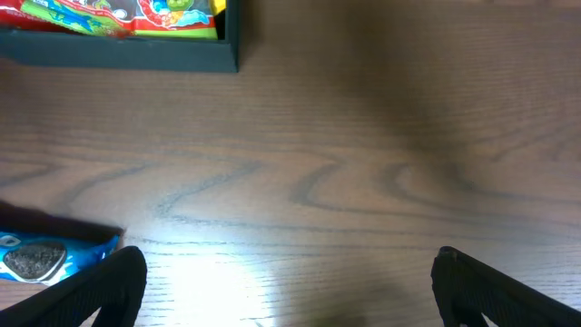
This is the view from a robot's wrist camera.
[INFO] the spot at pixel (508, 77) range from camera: 334 millimeters
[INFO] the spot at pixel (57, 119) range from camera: 286 millimeters
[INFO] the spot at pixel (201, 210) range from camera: 300 millimeters
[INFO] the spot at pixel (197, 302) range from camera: 299 millimeters
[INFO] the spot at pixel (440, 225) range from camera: 325 millimeters
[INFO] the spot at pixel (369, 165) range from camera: 317 millimeters
